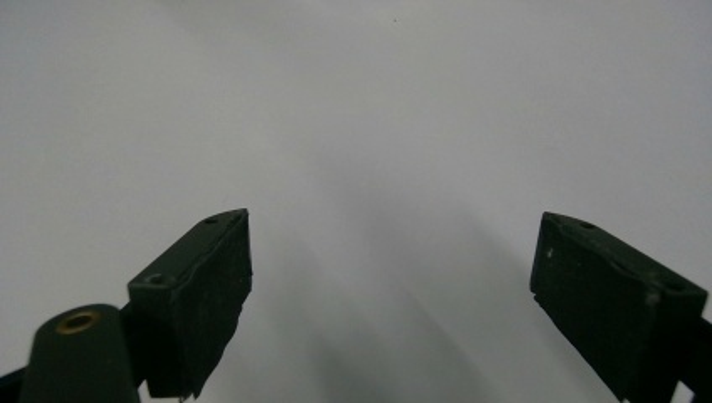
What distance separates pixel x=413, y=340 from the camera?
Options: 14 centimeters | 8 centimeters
14 centimeters
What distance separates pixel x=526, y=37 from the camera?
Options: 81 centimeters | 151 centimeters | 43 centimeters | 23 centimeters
23 centimeters
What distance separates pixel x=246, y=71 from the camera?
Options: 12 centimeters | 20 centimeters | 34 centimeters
20 centimeters
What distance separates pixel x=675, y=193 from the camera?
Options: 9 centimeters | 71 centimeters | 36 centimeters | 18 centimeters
18 centimeters
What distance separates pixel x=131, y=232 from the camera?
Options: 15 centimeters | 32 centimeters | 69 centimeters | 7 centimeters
15 centimeters
